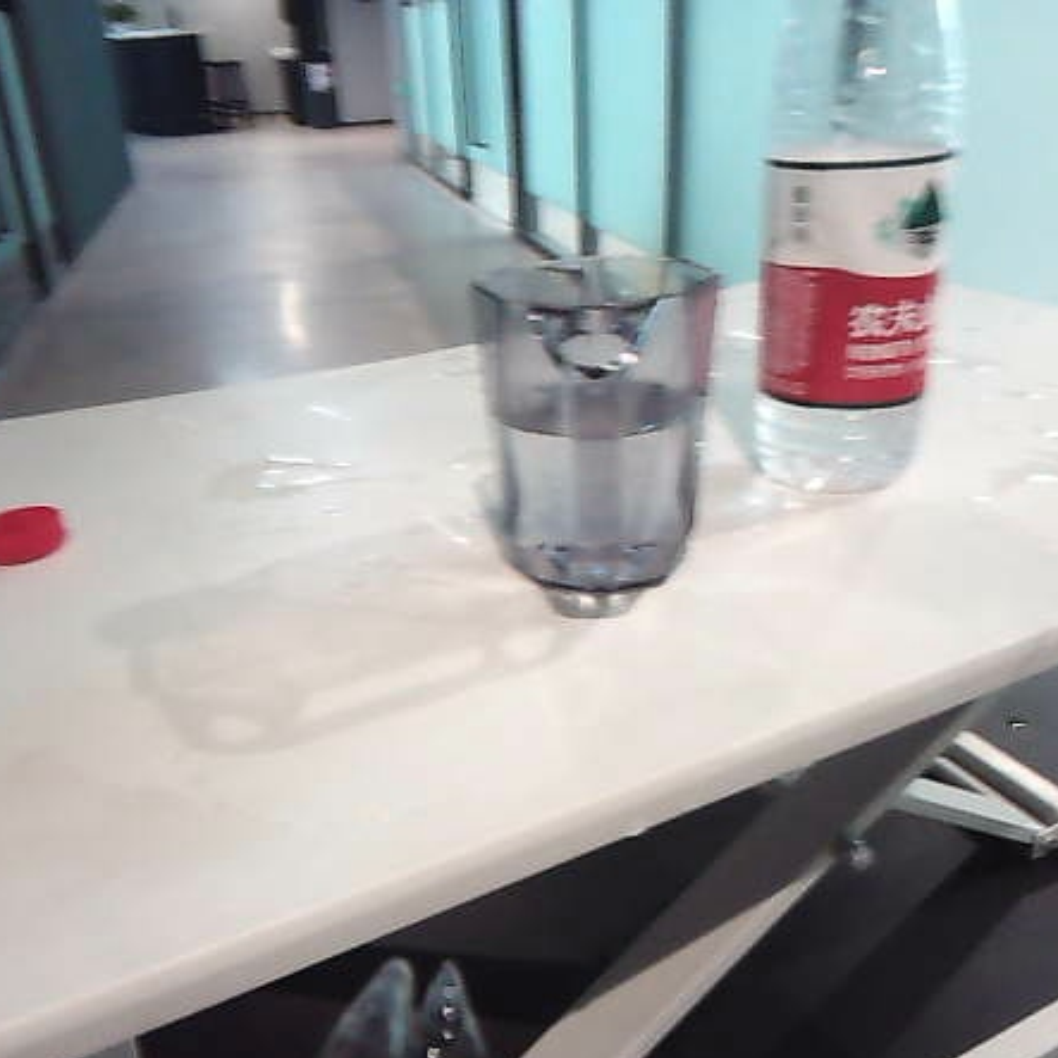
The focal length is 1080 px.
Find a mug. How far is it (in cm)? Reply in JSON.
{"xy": [591, 431], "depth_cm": 34.3}
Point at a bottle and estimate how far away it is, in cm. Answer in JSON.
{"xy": [849, 314], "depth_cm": 40.9}
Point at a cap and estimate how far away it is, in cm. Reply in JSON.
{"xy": [17, 531], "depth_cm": 42.9}
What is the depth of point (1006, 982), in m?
0.585
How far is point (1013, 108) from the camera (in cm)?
174.2
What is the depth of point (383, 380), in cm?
63.1
